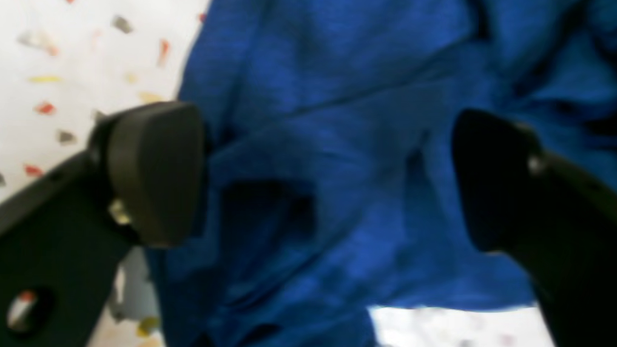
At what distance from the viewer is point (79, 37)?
0.544 feet

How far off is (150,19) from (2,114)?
3.35 inches

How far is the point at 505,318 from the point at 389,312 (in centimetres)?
7.6

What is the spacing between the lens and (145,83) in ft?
0.56

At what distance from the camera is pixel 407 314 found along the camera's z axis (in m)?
0.20

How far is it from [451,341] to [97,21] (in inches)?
10.44

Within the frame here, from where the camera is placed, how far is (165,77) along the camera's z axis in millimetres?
172

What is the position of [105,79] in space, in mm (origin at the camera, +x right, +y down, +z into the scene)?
(-101, -47, 169)

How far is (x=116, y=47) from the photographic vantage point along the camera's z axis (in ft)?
0.55

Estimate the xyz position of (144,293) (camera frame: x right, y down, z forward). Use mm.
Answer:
(-86, 63, 182)

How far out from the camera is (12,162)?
16.9cm

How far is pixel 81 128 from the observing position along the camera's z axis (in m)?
0.17

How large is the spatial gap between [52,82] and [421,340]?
245 mm

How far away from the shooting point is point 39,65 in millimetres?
165

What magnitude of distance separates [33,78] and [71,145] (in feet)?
0.12

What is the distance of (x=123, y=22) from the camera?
167 millimetres

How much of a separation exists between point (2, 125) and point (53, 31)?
0.05 metres

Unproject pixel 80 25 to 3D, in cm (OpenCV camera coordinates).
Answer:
(-11.2, -7.3, 16.5)
